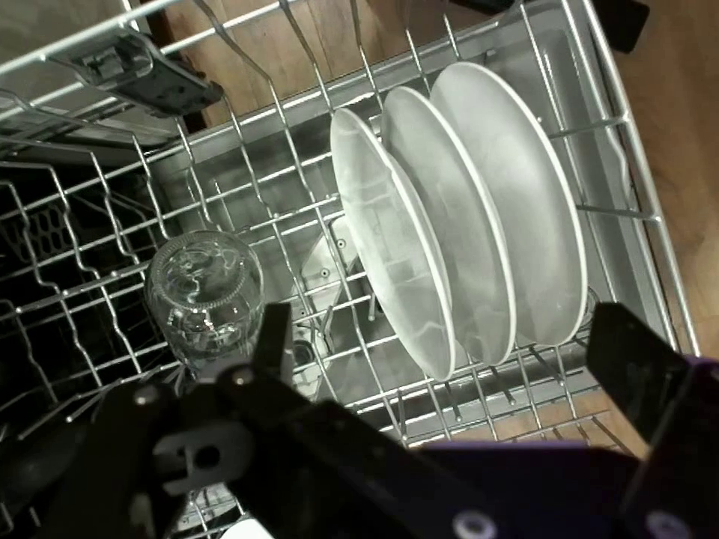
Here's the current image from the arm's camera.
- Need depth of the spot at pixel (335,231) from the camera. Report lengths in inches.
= 19.8
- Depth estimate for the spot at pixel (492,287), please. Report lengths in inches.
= 13.0
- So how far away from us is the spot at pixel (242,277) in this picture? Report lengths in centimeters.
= 35.2
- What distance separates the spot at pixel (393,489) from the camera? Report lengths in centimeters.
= 7.6
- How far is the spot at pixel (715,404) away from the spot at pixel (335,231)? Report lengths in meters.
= 0.414
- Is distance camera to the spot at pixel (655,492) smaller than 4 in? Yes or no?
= Yes
